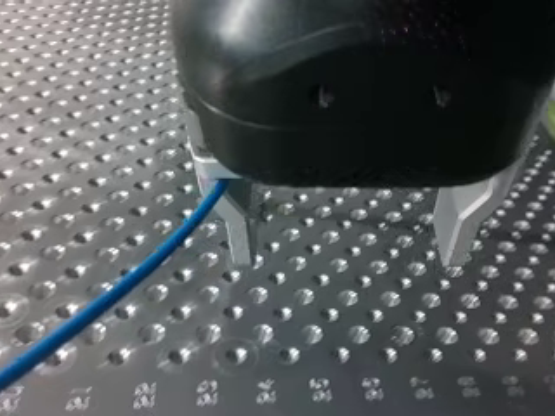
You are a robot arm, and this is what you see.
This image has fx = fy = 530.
Measured from the camera, the spot at pixel [153, 356] is 18.6 cm away.
The z-distance from the camera to the spot at pixel [92, 19] is 41.3 cm.
The spot at pixel [533, 331] appears at a camera distance of 22.9 cm.
